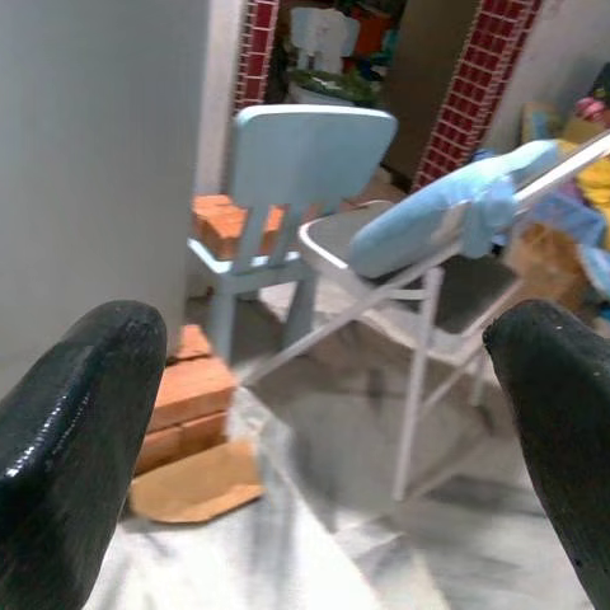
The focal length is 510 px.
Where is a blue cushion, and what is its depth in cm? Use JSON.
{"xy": [392, 242], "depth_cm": 79.1}
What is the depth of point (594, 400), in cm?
7.1
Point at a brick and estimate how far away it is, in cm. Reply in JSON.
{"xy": [196, 388], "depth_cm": 90.1}
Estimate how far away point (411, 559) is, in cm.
92.1
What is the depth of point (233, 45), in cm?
109.3
